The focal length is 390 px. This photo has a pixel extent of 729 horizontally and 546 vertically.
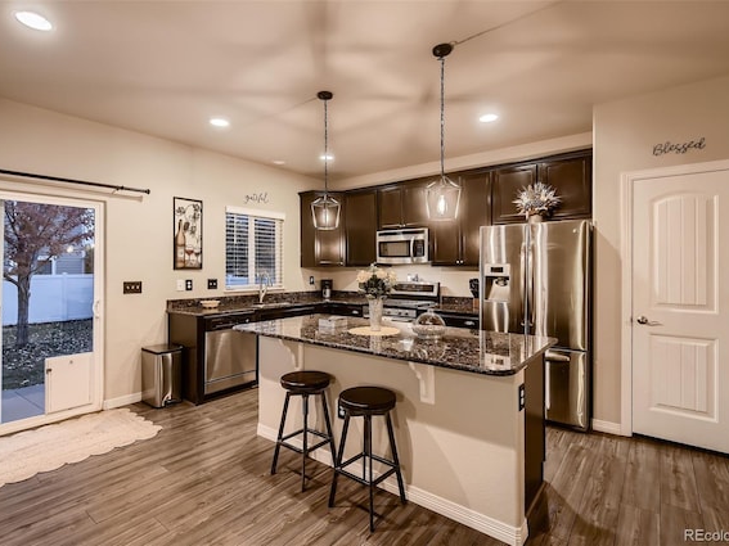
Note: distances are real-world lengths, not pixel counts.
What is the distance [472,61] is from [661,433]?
321 cm

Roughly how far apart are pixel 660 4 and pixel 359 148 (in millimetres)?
2929

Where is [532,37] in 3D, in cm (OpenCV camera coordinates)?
(101, -141, 237)

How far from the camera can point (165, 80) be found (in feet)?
9.36

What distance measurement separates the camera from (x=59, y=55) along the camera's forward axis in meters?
2.51

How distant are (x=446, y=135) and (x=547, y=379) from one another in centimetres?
257

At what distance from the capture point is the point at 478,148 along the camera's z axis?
4.59m

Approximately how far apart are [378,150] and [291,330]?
271 cm

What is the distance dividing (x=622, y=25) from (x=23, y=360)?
16.7 ft

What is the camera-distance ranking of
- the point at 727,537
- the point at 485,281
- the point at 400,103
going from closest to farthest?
the point at 727,537, the point at 400,103, the point at 485,281

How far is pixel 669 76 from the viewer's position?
9.47 feet

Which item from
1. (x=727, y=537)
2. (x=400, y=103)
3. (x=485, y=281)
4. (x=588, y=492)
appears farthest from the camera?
(x=485, y=281)

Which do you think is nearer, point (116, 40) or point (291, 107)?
point (116, 40)

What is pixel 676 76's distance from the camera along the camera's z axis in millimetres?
2893

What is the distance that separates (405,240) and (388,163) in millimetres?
1066

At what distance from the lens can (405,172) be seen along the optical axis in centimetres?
544

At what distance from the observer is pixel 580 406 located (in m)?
3.39

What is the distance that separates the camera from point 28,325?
342cm

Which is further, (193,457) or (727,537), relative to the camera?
(193,457)

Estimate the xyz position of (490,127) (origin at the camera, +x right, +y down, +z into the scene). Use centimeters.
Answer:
(124, -143, 390)

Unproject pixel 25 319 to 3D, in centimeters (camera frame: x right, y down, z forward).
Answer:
(-300, 41, 340)

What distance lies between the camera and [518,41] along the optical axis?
241cm

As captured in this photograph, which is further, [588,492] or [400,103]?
[400,103]
